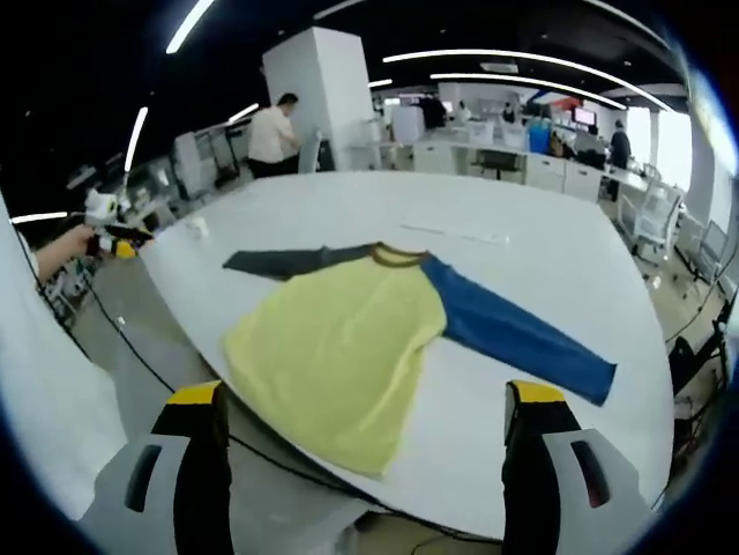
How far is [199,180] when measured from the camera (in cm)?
472.3

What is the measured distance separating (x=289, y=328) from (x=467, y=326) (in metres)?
0.301

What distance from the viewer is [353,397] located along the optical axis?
0.297 meters

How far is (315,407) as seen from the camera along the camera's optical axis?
0.290 m

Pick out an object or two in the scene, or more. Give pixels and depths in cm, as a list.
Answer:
- blue sleeve (514, 335): 32.5 cm
- garment (346, 347): 36.6 cm
- white table (531, 266): 45.1 cm

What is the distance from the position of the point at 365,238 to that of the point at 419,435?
1.635 feet

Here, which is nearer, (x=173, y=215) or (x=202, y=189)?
(x=173, y=215)

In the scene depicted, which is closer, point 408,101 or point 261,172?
point 261,172

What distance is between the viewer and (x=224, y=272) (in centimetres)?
62.2

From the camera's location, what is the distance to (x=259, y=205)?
1119mm

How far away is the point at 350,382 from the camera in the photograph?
0.316m

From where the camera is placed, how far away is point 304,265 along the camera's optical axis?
0.577 m

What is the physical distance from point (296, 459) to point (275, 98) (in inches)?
153.42

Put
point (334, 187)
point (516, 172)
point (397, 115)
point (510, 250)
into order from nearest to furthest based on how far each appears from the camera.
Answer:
point (510, 250) → point (334, 187) → point (397, 115) → point (516, 172)

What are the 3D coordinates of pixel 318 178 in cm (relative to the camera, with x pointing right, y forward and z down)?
(-27.6, 134.8, -58.5)

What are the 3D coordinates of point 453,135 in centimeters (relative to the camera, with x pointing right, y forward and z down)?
(109.0, 252.3, -175.2)

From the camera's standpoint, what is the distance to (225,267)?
0.643 m

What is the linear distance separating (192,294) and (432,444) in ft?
2.185
